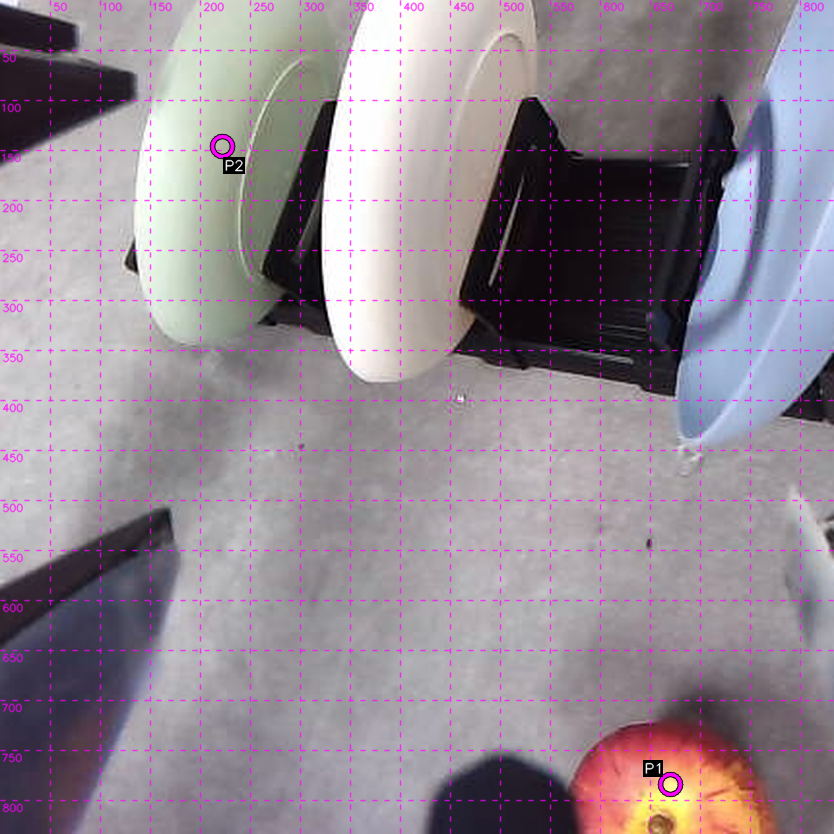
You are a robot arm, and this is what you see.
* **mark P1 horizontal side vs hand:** right
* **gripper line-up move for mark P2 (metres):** 0.12 to the left, 0.02 up
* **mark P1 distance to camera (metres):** 0.30
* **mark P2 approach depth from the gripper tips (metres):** 0.28
